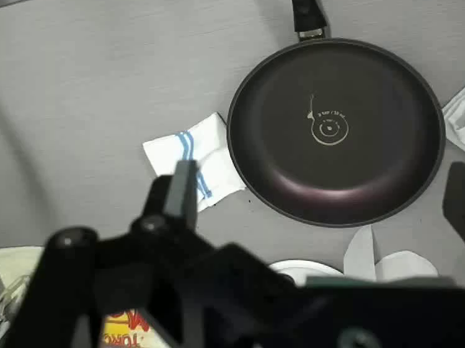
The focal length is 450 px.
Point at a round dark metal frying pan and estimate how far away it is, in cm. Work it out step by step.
Pixel: (336, 132)
Endpoints: (228, 138), (359, 41)
Span in the image = sqrt((359 - 228)**2 + (138 - 41)**2) = 163 px
Actual span ~ 25.5 cm
Depth = focal length * actual span / span in the image = 450 * 25.5 / 163 = 70.4 cm
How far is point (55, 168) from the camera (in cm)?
93.2
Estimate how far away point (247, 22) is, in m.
0.698
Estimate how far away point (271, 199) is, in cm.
77.8
